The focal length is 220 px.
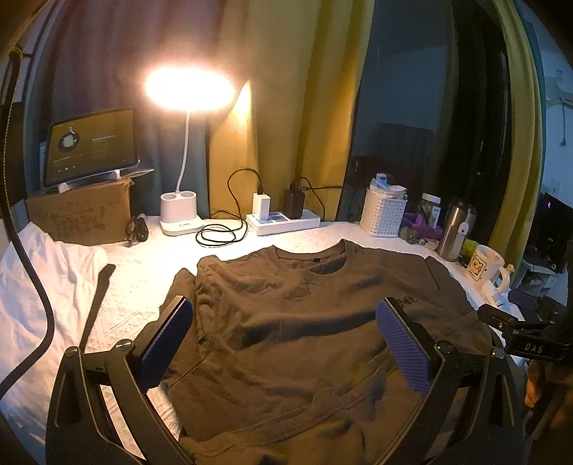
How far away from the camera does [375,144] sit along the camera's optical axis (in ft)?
2.08

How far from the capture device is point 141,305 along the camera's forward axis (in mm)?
260

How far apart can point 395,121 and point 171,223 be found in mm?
782

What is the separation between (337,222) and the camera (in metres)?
0.64

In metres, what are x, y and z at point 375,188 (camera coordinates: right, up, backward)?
(0.238, 0.126, -0.537)

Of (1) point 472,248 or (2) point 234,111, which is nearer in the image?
(2) point 234,111

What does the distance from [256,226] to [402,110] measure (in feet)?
2.24

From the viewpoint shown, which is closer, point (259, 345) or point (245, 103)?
point (259, 345)

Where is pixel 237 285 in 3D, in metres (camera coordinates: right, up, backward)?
(-0.071, -0.074, -0.319)

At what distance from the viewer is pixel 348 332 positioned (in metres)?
0.28

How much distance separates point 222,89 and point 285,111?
6.20 inches

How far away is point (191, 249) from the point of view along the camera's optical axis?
41.5 centimetres

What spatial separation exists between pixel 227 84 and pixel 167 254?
362mm

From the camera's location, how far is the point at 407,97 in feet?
2.06

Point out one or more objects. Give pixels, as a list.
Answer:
- cardboard box (80, 215)

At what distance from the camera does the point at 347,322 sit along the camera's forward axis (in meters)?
0.29

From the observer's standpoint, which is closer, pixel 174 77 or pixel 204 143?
pixel 174 77

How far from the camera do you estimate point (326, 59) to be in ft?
1.26
